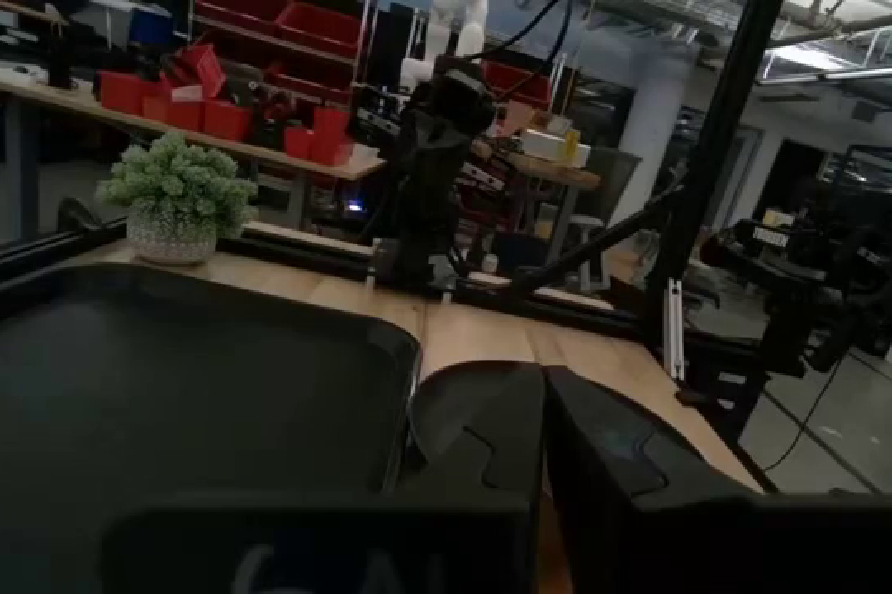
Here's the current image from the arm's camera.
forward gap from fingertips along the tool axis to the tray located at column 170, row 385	25.9 cm.
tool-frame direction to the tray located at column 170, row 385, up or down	Down.
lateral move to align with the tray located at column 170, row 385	26.3 cm left.
